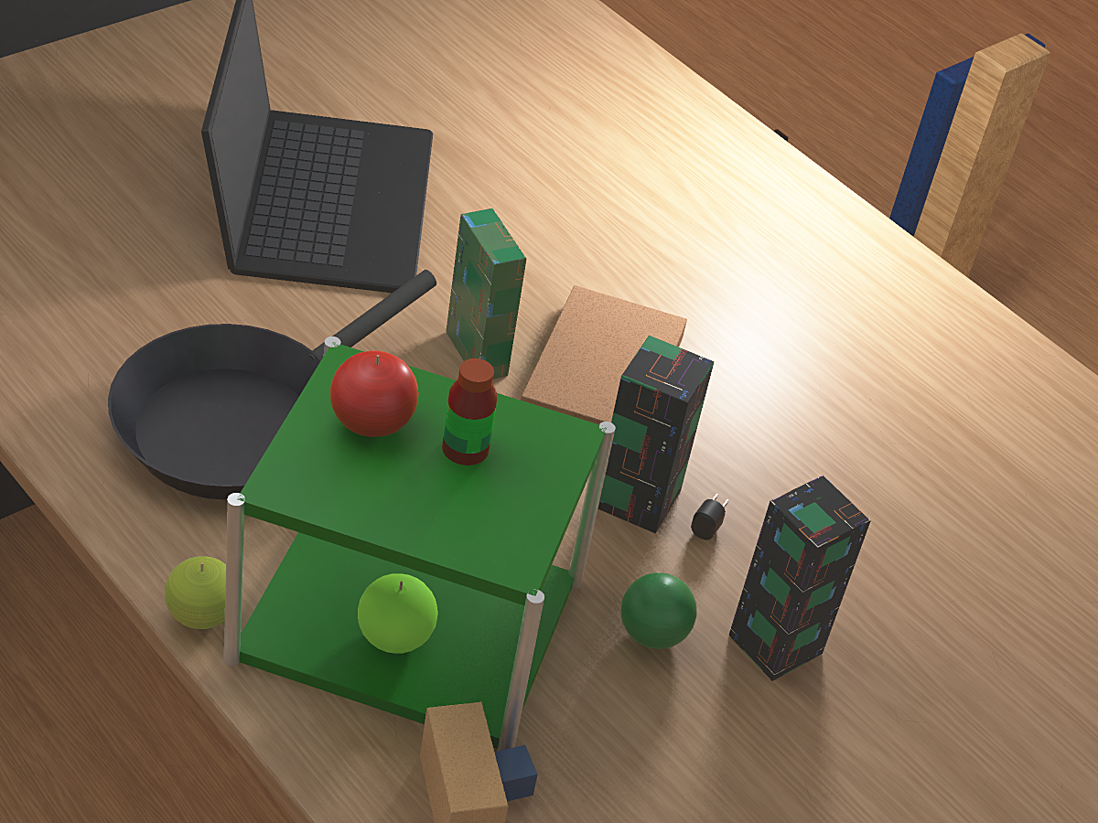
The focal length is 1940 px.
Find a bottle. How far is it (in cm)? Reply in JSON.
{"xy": [470, 413], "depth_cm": 168.2}
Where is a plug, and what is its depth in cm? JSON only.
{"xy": [708, 518], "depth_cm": 197.8}
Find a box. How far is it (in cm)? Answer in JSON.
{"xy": [595, 353], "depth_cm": 214.3}
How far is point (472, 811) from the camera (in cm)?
164.2
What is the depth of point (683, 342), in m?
2.221
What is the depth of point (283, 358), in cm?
207.7
